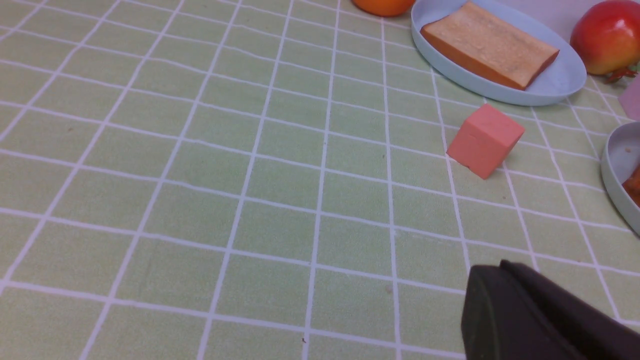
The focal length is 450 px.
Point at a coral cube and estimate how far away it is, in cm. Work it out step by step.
Pixel: (485, 139)
Endpoints: (466, 166), (503, 113)
Apparent span = sqrt((503 - 466)^2 + (166 - 113)^2) = 65 px
True span ≈ 4.6 cm
Depth = focal length * true span / apparent span = 450 * 4.6 / 65 = 31.8 cm
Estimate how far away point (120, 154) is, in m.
0.274
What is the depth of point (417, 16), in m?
0.461
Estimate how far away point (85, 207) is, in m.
0.244
